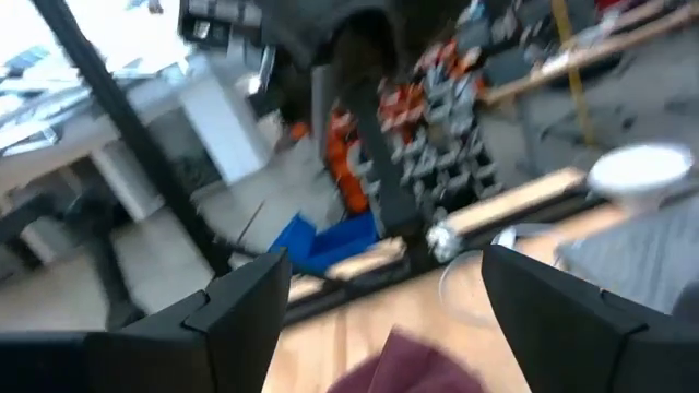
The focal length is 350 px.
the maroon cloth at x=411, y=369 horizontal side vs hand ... right
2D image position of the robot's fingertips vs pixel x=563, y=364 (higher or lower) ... higher
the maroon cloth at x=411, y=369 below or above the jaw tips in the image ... below
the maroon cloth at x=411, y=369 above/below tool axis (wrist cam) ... down: 32.1 centimeters
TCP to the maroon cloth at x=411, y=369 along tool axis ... 26.0 centimeters
